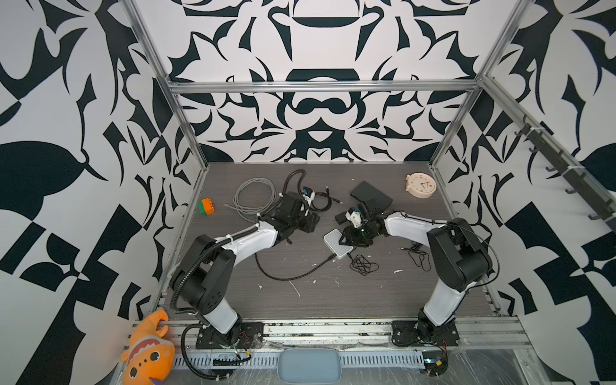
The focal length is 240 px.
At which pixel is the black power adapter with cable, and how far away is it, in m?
(359, 263), 0.902 m
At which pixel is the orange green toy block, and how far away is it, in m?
(205, 206), 1.041 m
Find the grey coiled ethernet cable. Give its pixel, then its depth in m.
(240, 190), 1.118 m
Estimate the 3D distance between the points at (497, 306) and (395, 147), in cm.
75.9
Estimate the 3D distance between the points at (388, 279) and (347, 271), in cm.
14.8
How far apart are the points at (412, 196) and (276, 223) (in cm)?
71.8
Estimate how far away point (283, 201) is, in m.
0.72
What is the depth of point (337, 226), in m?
1.02
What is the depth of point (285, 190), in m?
0.72
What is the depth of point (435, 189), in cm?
110.3
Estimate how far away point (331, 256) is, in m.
0.92
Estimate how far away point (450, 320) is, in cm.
65.1
